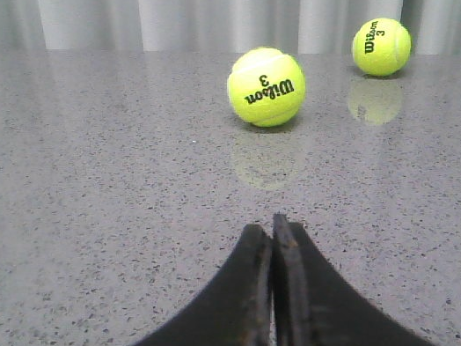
**The tennis ball at pixel 267,78: how wide? Measure in m.**
I'd estimate 0.066 meters.

